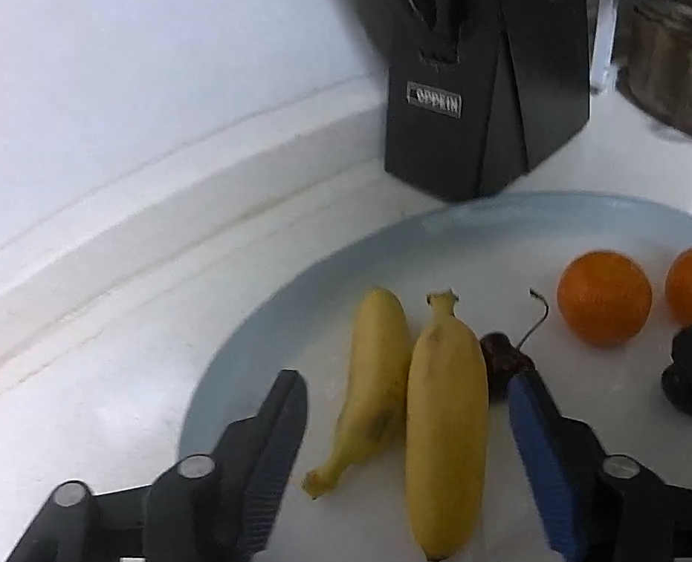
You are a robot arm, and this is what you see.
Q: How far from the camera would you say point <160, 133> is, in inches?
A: approx. 10.2 in
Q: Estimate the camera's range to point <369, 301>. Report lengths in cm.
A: approx. 20.8 cm
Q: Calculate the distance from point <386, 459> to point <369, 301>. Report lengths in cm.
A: approx. 7.2 cm
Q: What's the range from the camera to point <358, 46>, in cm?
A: approx. 29.8 cm
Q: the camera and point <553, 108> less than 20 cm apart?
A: no
